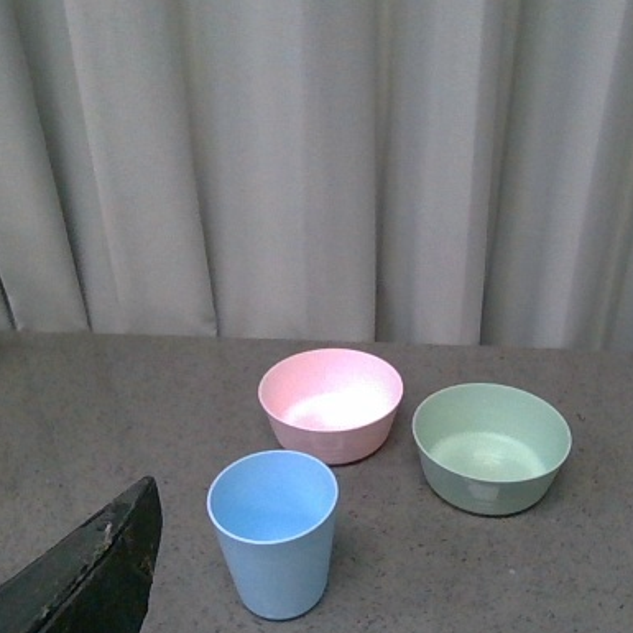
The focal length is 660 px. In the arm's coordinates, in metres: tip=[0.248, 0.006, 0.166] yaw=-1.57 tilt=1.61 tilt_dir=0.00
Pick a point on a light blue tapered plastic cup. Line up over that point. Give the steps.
Light blue tapered plastic cup: at (272, 500)
Going straight down, the gripper lands: below the image
Gap right in the image ~ -0.073 m
Gap up in the image ~ 0.255 m
Image right, in the arm's axes = (cos(yaw), sin(yaw)) = (cos(-1.57), sin(-1.57)) = (0.001, -1.000)
Image up, in the arm's axes = (-sin(yaw), cos(yaw)) = (1.000, 0.001)
Move = gap right * image right + gap up * image up = -0.073 * (0.001, -1.000) + 0.255 * (1.000, 0.001) = (0.255, 0.073) m
New position = tip + move = (0.248, 0.006) + (0.255, 0.073) = (0.503, 0.079) m
Length of the move = sqrt(0.255**2 + 0.073**2) = 0.265 m
Lined up before the move (within 0.02 m)? 0.265 >= 0.02, so no
